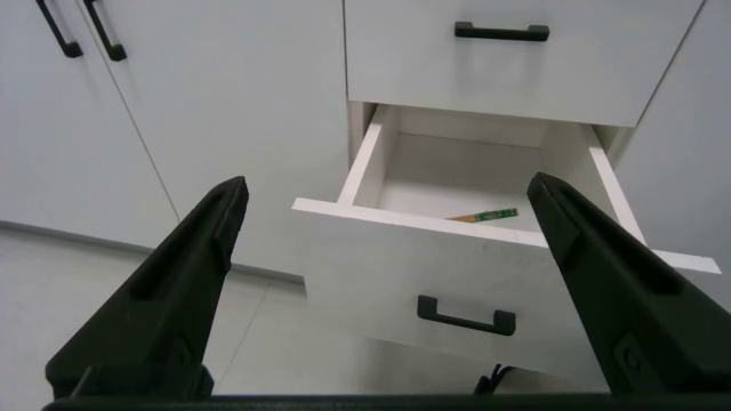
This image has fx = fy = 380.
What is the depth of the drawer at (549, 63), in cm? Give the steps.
Real size: about 37.0 cm
Edges: (347, 63), (668, 63)
Size in the image = 668 - 347 = 321 px
Distance from the camera = focal length * real size / size in the image = 380 * 37.0 / 321 = 43.8 cm
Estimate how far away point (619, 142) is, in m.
0.494
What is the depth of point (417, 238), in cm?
35.2
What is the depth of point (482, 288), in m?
0.377
